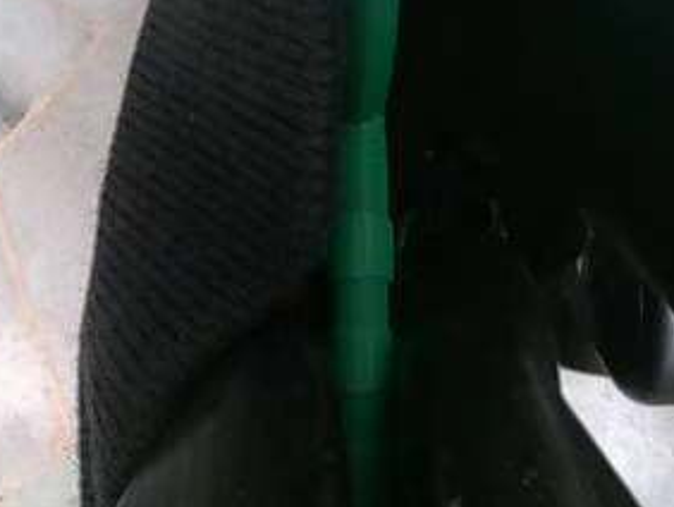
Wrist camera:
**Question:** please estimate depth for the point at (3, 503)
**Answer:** 26.5 inches

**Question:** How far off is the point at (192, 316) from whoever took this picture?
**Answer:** 2.8 inches

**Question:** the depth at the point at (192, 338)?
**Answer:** 2.8 inches

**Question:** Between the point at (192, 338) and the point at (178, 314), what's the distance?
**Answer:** 0.1 inches

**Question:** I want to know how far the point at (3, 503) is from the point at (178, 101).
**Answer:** 26.3 inches

